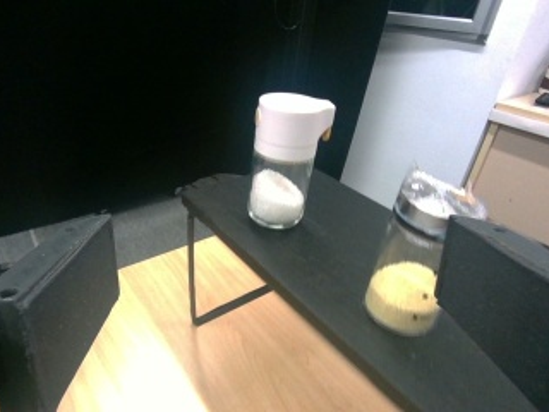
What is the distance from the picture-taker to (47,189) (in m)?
1.33

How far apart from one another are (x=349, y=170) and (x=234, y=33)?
0.95m

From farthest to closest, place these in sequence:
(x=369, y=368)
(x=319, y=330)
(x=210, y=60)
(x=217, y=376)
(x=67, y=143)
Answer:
(x=210, y=60)
(x=67, y=143)
(x=217, y=376)
(x=319, y=330)
(x=369, y=368)

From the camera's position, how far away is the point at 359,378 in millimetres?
530

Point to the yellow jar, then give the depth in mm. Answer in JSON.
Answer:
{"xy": [407, 272], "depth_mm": 269}

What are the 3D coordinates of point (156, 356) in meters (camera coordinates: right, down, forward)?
(-0.166, 0.212, 0.512)

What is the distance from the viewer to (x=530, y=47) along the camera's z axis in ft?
4.54

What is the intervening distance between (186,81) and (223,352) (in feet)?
3.99

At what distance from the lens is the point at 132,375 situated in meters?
0.48

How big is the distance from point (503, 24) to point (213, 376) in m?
1.47

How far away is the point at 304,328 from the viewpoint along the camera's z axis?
0.59 m

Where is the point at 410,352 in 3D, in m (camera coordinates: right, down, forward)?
(0.098, 0.107, 0.278)

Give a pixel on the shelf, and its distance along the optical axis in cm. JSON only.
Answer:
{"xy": [309, 249], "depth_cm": 37.6}

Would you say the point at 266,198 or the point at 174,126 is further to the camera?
the point at 174,126

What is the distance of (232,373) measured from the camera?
0.51 meters

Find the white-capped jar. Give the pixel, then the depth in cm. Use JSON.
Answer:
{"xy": [283, 162], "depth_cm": 35.1}

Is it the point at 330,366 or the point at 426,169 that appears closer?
the point at 330,366

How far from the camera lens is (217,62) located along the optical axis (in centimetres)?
151.9

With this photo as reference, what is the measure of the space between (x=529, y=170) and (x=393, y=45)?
2.457ft

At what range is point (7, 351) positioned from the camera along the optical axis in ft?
0.19
